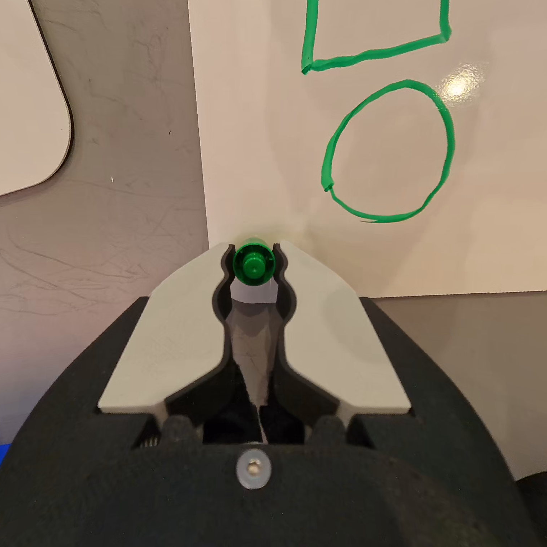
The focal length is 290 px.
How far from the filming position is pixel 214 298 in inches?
3.58

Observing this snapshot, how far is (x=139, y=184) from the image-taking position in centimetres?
13.8

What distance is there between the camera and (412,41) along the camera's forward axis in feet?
0.43

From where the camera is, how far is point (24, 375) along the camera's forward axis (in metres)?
0.16

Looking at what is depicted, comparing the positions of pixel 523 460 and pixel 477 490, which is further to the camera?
pixel 523 460

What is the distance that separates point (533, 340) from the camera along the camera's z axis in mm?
164

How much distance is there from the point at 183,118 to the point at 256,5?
2.24 inches

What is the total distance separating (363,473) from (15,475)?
0.06 metres

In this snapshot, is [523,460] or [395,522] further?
[523,460]

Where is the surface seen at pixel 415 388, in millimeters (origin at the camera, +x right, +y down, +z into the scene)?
(32, 26, 69)

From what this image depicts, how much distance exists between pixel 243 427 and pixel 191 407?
0.375 ft

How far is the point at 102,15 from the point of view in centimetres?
12.2

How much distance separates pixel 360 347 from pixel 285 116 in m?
0.11

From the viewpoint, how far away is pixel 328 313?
0.09 m

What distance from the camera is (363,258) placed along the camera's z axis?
150 mm

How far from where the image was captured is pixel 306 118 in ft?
0.44

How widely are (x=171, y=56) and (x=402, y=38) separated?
10.3 centimetres

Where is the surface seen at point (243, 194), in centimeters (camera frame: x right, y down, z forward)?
(-1.5, -3.9, 14.1)

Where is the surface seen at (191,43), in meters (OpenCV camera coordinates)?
(-0.037, -0.103, 0.126)

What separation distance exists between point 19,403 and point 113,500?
173mm
